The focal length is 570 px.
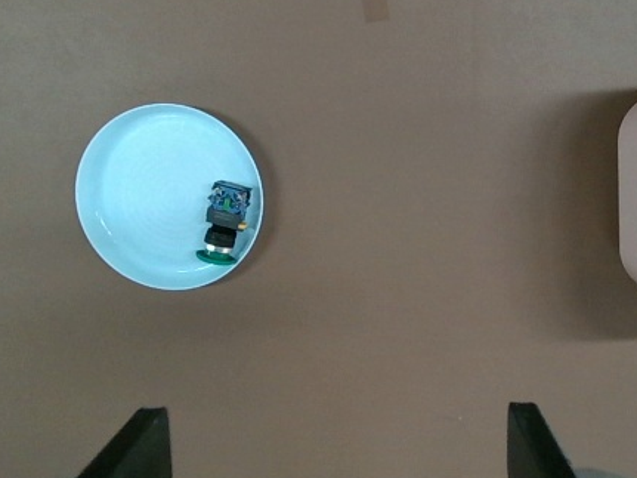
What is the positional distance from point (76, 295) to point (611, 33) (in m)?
0.60

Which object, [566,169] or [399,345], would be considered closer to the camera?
[566,169]

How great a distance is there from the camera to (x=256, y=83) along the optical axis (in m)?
0.56

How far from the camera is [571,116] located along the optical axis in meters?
0.53

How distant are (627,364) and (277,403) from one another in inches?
14.73

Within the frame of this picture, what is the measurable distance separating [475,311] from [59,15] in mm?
507

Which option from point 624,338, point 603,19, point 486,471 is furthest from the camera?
point 486,471

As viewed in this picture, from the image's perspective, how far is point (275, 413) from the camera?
2.089ft

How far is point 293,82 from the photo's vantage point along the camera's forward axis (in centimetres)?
55.7

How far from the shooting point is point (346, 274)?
59.4 cm

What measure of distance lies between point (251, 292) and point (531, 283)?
28.9 centimetres

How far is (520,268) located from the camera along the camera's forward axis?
22.52 inches

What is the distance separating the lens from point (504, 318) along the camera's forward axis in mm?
586

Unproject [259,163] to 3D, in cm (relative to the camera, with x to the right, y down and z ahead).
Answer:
(-5.8, -7.6, 57.9)

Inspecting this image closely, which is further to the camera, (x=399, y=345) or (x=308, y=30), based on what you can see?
(x=399, y=345)

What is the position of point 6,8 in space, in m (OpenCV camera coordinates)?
(-0.303, -0.225, 0.574)

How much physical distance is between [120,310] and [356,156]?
297mm

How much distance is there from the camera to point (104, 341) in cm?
64.0

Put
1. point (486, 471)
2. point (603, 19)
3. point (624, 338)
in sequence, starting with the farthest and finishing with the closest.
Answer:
point (486, 471) → point (624, 338) → point (603, 19)

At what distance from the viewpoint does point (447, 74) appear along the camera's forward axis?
1.766 ft

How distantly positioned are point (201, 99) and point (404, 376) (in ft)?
1.16

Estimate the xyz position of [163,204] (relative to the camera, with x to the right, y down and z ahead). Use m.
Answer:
(-0.155, -0.035, 0.597)
